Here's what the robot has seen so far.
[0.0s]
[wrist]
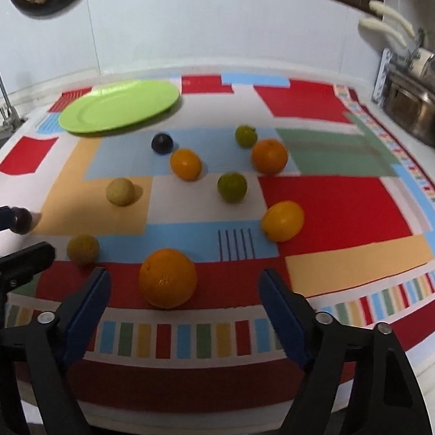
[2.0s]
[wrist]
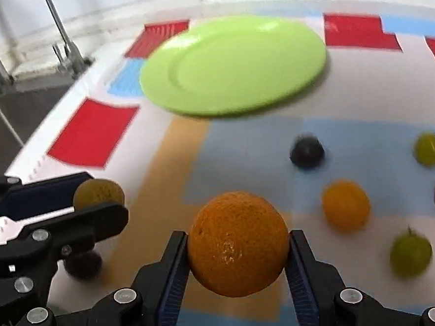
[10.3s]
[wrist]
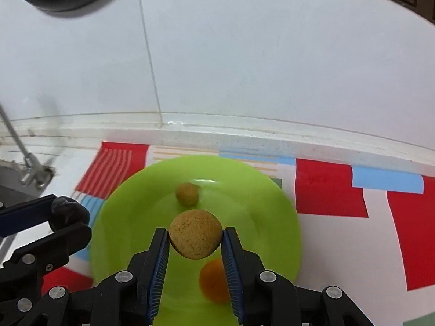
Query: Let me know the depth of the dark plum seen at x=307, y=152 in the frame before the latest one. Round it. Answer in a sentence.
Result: The depth is 22 centimetres.
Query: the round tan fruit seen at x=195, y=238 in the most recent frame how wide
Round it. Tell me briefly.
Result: 3 centimetres wide.
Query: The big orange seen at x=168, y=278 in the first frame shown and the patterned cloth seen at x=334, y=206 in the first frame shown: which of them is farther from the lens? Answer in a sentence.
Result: The farther one is the patterned cloth.
